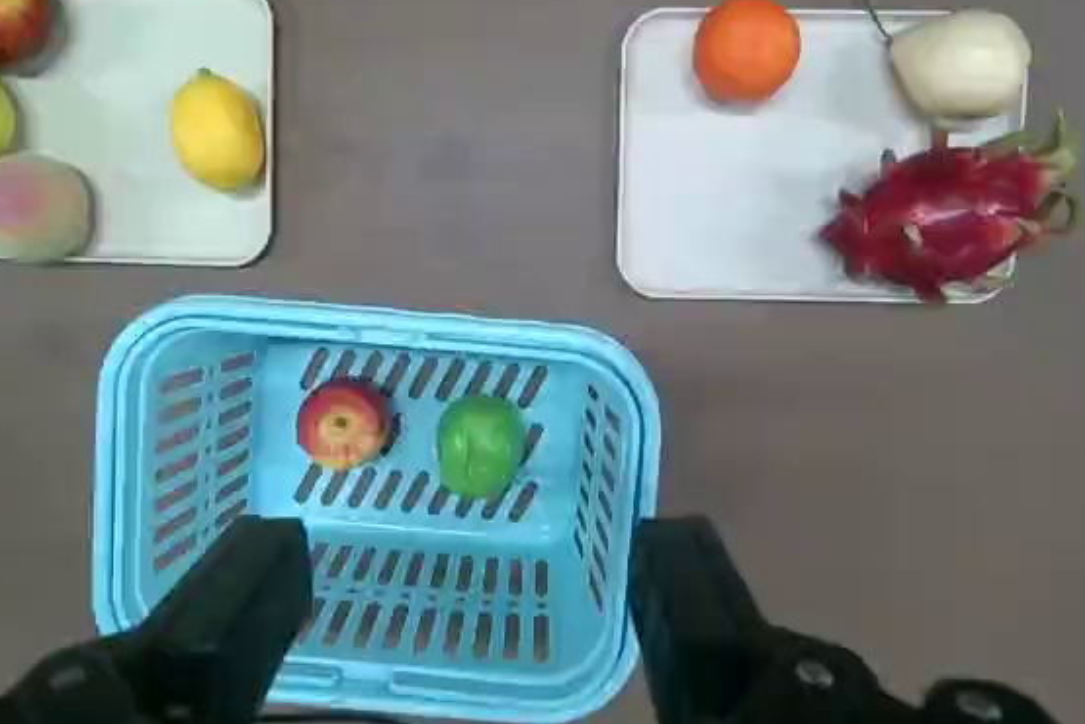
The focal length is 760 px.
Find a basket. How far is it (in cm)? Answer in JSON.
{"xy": [149, 462], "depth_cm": 45.4}
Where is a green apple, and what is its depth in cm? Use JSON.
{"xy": [479, 439], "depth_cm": 53.2}
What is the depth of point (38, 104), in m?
0.593
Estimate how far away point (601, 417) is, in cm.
52.0
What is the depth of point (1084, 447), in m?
0.595
